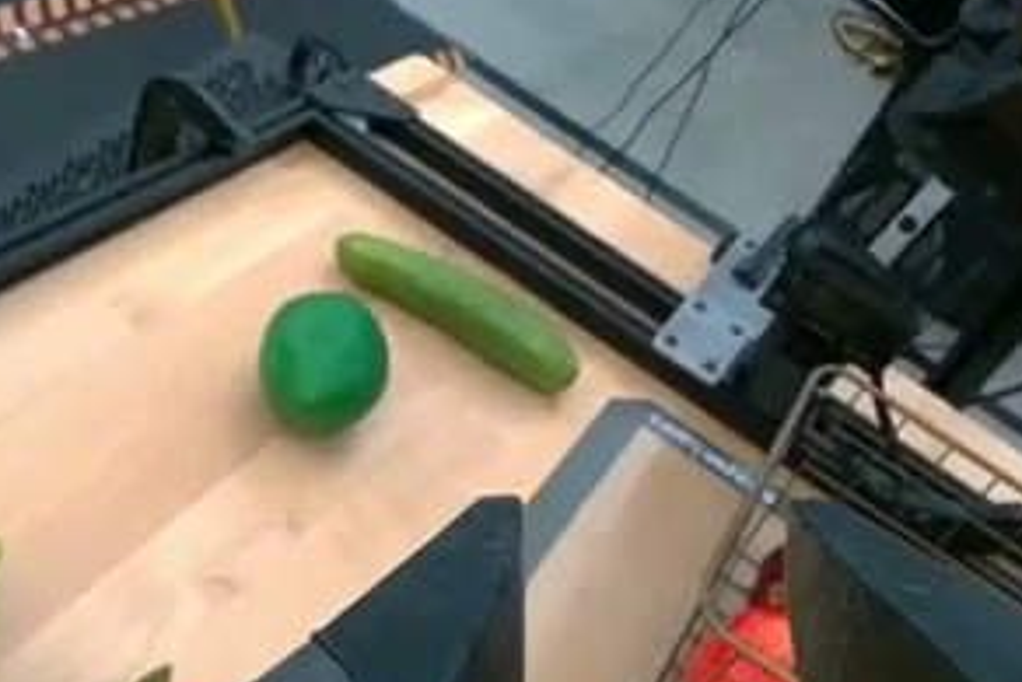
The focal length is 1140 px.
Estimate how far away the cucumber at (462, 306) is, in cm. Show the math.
Real size: about 16.4 cm
Edge pixels: (343, 236), (575, 373)
Size in pixels = sqrt((575 - 343)^2 + (373 - 236)^2) = 269 px
Depth = focal length * real size / size in pixels = 1140 * 16.4 / 269 = 69.5 cm
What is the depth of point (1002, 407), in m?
2.534
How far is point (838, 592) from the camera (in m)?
0.089
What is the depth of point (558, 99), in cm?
274.4
